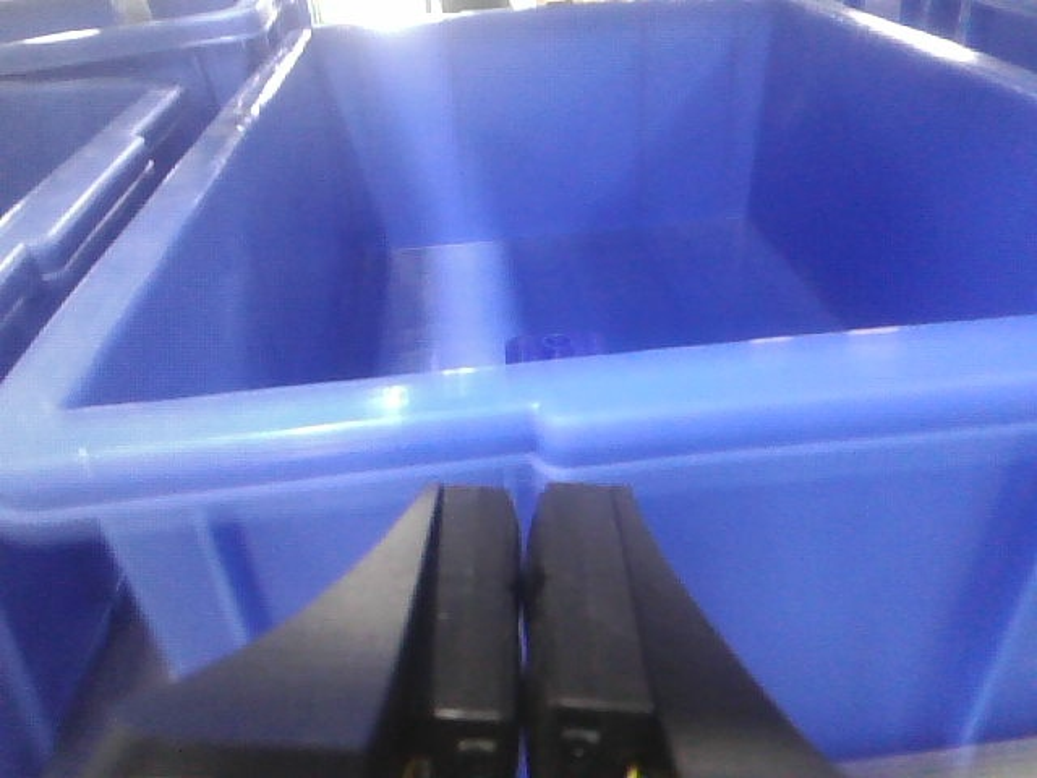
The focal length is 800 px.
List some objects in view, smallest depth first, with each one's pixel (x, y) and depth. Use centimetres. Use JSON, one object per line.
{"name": "blue plastic bin", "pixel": [78, 159], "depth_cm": 34.0}
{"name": "small blue object", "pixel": [553, 346], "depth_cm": 34.9}
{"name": "blue plastic bin", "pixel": [765, 271], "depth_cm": 55.5}

